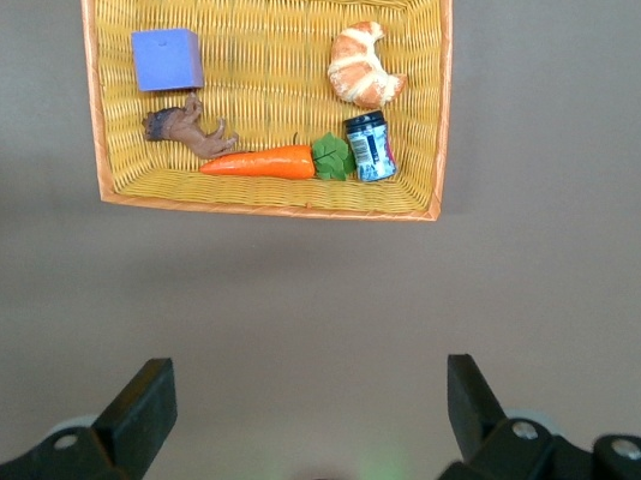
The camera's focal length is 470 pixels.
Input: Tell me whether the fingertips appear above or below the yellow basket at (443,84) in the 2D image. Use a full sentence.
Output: The fingertips appear below the yellow basket at (443,84) in the 2D image.
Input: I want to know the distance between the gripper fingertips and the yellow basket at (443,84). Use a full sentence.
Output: The separation between the fingertips and the yellow basket at (443,84) measures 42 centimeters.
